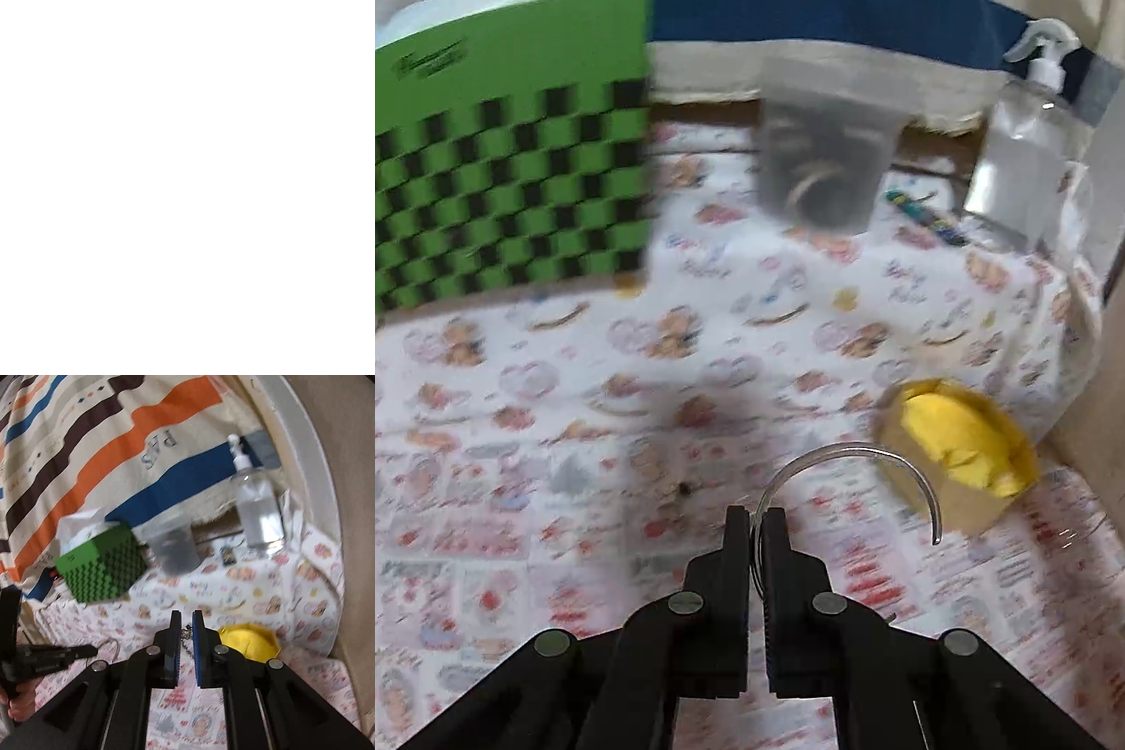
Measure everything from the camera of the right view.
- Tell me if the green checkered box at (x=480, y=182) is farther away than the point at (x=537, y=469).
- no
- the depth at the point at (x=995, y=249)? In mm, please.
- about 279 mm
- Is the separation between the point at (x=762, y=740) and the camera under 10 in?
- yes
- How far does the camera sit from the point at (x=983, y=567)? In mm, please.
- about 232 mm
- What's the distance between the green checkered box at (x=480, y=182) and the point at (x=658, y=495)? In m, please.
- about 0.207 m
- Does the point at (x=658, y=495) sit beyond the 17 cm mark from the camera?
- yes
